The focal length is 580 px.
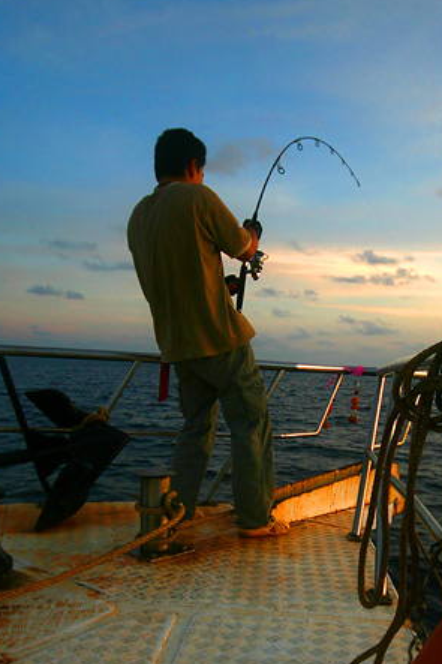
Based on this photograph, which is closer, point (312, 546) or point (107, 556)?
point (107, 556)

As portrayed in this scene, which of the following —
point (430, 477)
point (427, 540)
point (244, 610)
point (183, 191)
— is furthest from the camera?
point (430, 477)

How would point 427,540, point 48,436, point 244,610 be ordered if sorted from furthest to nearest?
point 427,540 > point 48,436 > point 244,610

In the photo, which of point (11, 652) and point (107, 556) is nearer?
point (11, 652)

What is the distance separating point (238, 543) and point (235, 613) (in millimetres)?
998

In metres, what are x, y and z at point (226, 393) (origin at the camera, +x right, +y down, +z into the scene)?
(0.04, 0.37, 3.28)

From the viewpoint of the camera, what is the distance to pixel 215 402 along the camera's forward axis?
3351 mm

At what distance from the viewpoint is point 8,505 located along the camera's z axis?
4.22 metres

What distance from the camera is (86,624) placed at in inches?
85.9

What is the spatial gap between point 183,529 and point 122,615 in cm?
121

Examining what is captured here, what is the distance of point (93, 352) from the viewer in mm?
3743

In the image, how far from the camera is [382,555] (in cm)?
179

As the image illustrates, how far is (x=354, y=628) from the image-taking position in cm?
214

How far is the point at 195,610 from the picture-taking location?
2.33 m

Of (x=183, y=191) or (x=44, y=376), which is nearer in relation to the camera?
(x=183, y=191)

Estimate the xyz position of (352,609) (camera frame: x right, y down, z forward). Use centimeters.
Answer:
(59, 124, 235)

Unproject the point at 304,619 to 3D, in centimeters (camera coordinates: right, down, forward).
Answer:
(35, 122, 224)

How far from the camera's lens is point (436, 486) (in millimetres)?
9831

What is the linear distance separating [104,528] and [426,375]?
113 inches

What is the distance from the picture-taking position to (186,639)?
81.3 inches

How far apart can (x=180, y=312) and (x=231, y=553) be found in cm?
136

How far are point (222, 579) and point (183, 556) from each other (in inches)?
15.0

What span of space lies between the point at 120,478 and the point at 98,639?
9.21 metres
